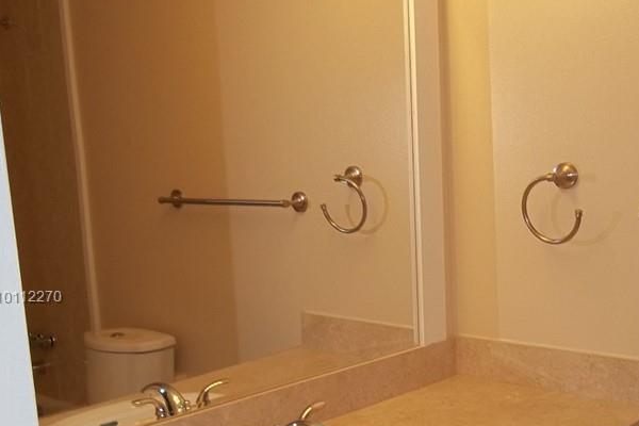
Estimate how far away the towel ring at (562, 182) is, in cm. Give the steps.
Edges: (558, 163), (558, 246)
Real size ≈ 18.2 cm
Size in the image = 246 - 163 = 83 px
Focal length ≈ 850 px
Depth = focal length * real size / size in the image = 850 * 18.2 / 83 = 186.4 cm
